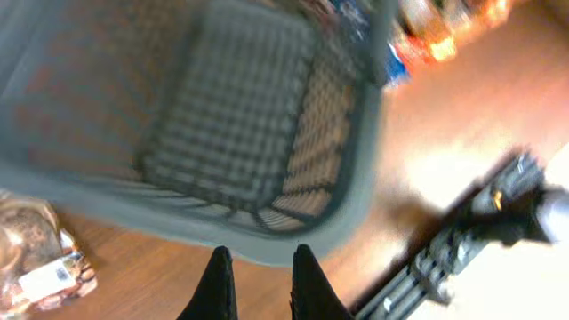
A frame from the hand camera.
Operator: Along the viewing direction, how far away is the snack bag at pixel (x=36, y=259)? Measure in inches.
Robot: 15.2 inches
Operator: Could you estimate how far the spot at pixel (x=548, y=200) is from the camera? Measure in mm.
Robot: 360 millimeters
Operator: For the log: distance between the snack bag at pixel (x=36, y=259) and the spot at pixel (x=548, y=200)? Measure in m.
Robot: 0.674 meters
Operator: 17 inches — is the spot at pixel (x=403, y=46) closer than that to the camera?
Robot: No
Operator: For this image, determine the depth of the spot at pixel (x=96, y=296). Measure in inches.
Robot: 16.3 inches
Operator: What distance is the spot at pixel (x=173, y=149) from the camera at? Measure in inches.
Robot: 17.9 inches
